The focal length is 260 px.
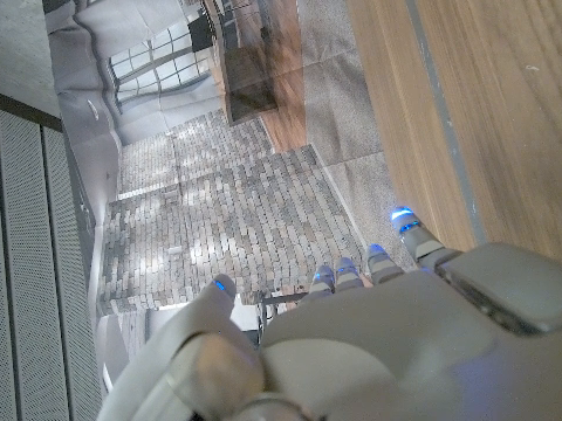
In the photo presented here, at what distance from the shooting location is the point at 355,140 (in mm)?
547

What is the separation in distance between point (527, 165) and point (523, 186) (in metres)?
0.014

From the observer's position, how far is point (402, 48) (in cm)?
31.6

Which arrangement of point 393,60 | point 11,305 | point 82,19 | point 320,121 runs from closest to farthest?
point 393,60
point 320,121
point 82,19
point 11,305

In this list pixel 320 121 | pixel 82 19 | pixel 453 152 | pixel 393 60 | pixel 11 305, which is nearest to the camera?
pixel 453 152

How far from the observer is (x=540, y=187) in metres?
0.151

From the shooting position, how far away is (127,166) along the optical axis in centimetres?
69.8

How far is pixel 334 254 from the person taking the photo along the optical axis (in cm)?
55.3

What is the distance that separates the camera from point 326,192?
1.840 ft

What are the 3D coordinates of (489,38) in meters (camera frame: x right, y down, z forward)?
(0.130, -0.098, 0.167)

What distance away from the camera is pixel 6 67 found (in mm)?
1138

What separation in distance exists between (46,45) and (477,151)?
1.544 meters

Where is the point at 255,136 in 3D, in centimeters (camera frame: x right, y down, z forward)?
(-5.8, -15.6, 60.5)

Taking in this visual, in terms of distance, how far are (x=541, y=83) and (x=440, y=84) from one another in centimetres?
11.5

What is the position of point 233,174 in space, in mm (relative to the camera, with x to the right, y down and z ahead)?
(-112, -76, 617)

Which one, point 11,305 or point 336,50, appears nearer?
point 336,50

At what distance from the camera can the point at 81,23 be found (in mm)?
759

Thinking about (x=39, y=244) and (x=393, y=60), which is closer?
(x=393, y=60)

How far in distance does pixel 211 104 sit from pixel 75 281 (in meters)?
1.330

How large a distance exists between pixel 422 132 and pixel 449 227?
105 mm

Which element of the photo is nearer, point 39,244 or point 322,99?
point 322,99

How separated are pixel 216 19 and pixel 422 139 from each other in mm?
591

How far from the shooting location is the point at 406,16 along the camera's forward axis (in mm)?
284
